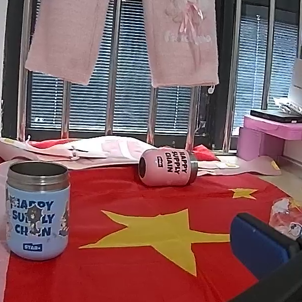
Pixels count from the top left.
Teleop here, how wide is the blue cup at (38, 211) so I can set the jaws? Answer in a sentence.
For the blue cup at (38, 211), the width is 3.1 inches.
Looking at the pink cup at (168, 167), how wide is it? Answer in a sentence.
The pink cup at (168, 167) has a width of 3.3 inches.
How long is the pink cup at (168, 167), as best you can tell? Answer in a sentence.
The span of the pink cup at (168, 167) along its longest direction is 5.2 inches.
